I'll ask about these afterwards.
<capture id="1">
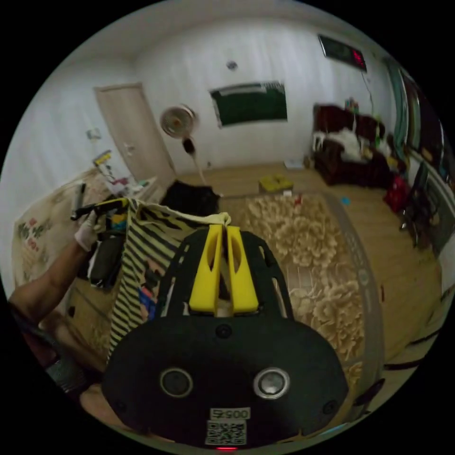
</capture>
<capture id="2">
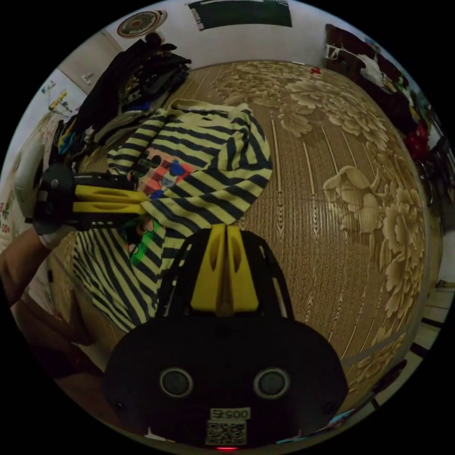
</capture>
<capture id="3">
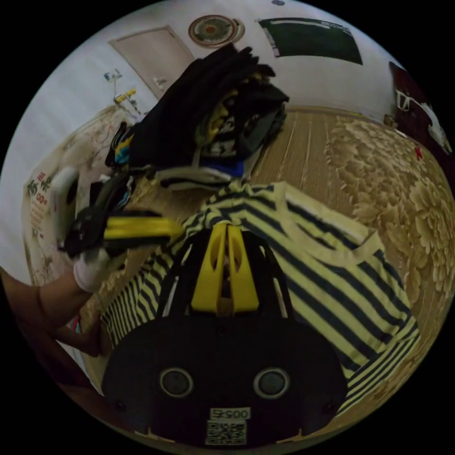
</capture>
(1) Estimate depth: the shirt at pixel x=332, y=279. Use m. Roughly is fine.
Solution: I'd estimate 0.2 meters.
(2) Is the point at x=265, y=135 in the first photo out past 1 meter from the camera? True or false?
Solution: true
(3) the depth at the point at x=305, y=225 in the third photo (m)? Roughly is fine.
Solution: Roughly 0.3 meters.
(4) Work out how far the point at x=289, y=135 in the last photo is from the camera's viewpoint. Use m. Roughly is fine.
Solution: It's roughly 0.4 meters from the lens.
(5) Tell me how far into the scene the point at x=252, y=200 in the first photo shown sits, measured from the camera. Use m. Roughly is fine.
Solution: That's 1.3 meters.
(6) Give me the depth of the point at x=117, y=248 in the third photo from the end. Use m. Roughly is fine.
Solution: The point at x=117, y=248 in the third photo from the end sits about 1.0 meters away.
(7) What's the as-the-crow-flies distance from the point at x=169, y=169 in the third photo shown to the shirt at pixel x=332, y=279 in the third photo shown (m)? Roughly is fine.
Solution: Best guess: 0.6 meters.
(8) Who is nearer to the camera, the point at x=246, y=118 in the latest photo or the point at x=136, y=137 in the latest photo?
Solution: The point at x=246, y=118 in the latest photo.
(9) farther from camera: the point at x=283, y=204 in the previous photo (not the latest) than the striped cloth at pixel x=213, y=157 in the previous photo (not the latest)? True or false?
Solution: false
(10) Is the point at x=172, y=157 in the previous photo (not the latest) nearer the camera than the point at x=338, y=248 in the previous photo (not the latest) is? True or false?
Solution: false
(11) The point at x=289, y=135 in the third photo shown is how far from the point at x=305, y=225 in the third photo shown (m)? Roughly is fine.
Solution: Around 0.4 meters, point to point.
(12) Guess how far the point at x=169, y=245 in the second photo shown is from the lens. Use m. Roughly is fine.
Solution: I'd say 0.3 meters.
